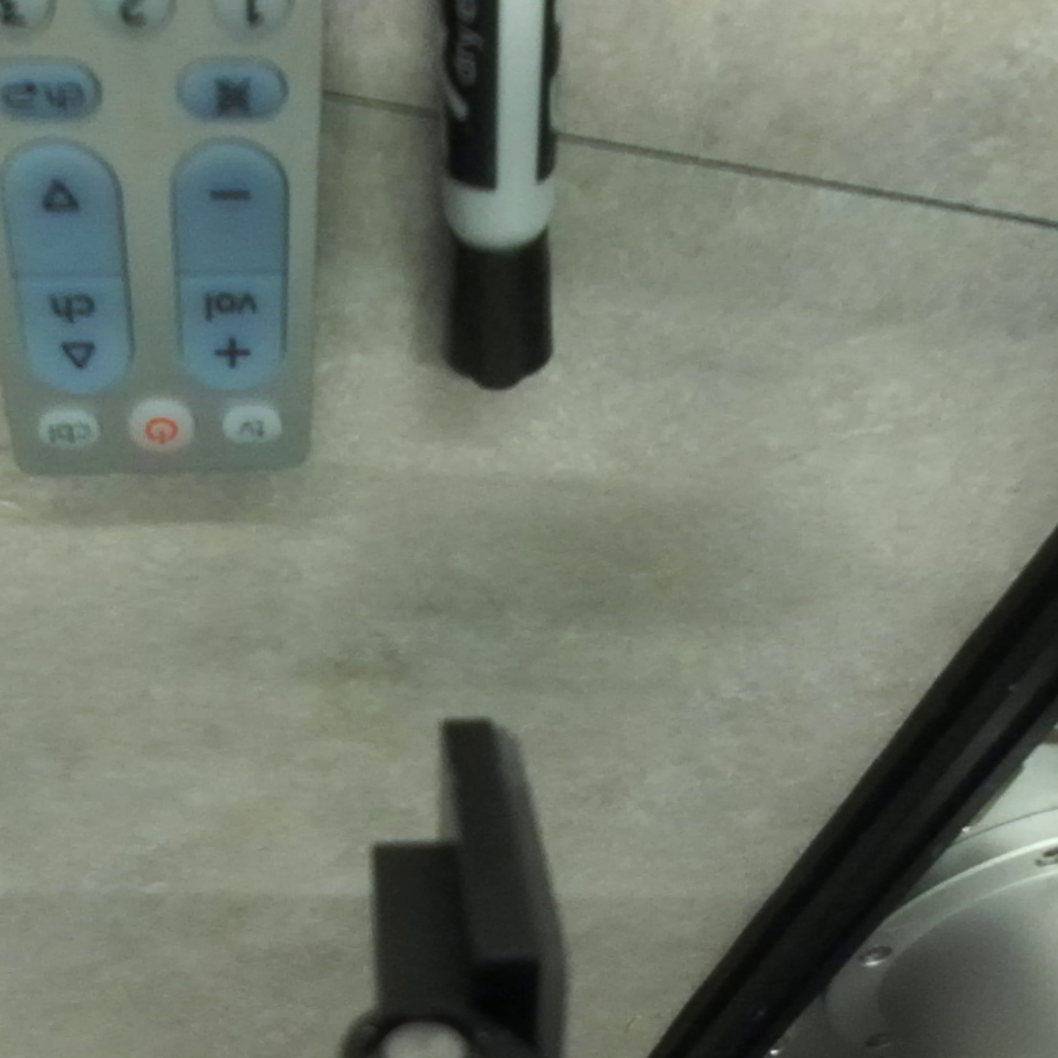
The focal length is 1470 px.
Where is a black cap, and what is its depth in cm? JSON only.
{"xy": [499, 278], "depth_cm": 22.1}
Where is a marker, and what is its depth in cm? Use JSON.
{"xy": [517, 79], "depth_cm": 19.5}
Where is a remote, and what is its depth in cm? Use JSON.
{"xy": [136, 104], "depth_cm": 18.6}
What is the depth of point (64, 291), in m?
0.207
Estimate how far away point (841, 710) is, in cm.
33.8
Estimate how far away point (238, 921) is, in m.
0.374
